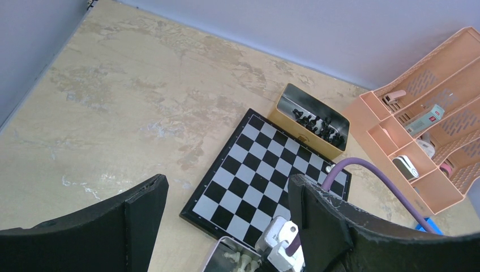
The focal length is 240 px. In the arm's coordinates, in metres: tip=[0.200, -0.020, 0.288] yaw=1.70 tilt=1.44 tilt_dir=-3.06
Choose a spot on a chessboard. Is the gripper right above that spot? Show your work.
Chessboard: pixel (239, 198)
Going straight down, the gripper lands at: (173, 253)
Gap right in the image ~ 0.098 m
Gap up in the image ~ 0.092 m
Image right, in the arm's axes = (cos(yaw), sin(yaw)) = (cos(1.70), sin(1.70)) = (-0.129, 0.992)
Image up, in the arm's axes = (-sin(yaw), cos(yaw)) = (-0.992, -0.129)
Move = gap right * image right + gap up * image up = 0.098 * (-0.129, 0.992) + 0.092 * (-0.992, -0.129) = (-0.104, 0.085) m
Goal = tip + move = (0.200, -0.020) + (-0.104, 0.085) = (0.096, 0.065) m
Distance to move = sqrt((-0.104)**2 + 0.085**2) = 0.134 m
Lined up (within 0.02 m)? 0.134 >= 0.02, so no
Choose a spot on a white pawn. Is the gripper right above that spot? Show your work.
White pawn: pixel (234, 256)
Going straight down, the gripper lands at: (173, 253)
Gap right in the image ~ 0.094 m
Gap up in the image ~ 0.000 m
Image right, in the arm's axes = (cos(yaw), sin(yaw)) = (cos(1.70), sin(1.70)) = (-0.129, 0.992)
Image up, in the arm's axes = (-sin(yaw), cos(yaw)) = (-0.992, -0.129)
Move = gap right * image right + gap up * image up = 0.094 * (-0.129, 0.992) + 0.000 * (-0.992, -0.129) = (-0.012, 0.093) m
Goal = tip + move = (0.200, -0.020) + (-0.012, 0.093) = (0.188, 0.073) m
Distance to move = sqrt((-0.012)**2 + 0.093**2) = 0.094 m
Lined up (within 0.02 m)? 0.094 >= 0.02, so no
